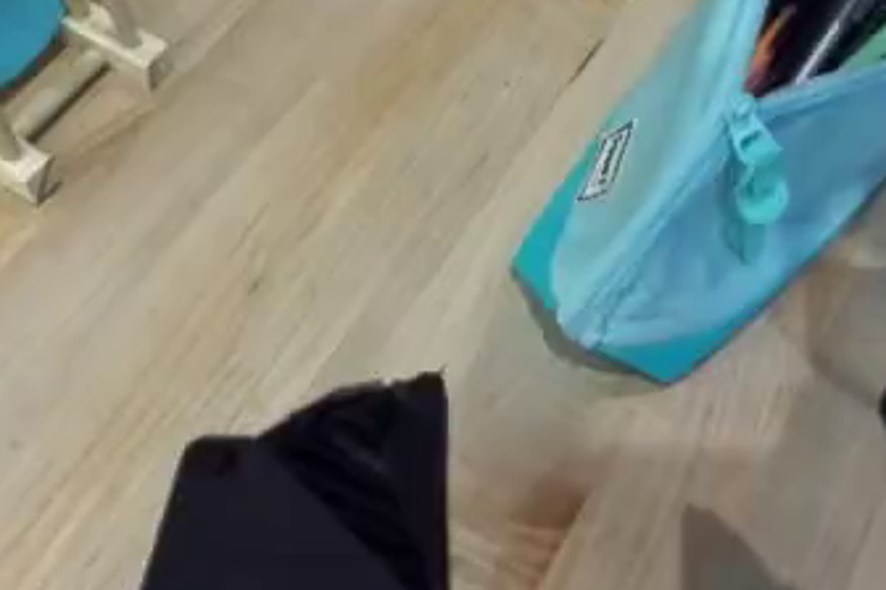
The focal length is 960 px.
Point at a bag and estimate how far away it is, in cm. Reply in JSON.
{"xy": [718, 183], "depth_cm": 29.6}
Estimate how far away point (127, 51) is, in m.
0.39
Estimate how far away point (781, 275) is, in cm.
35.0
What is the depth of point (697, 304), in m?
0.33
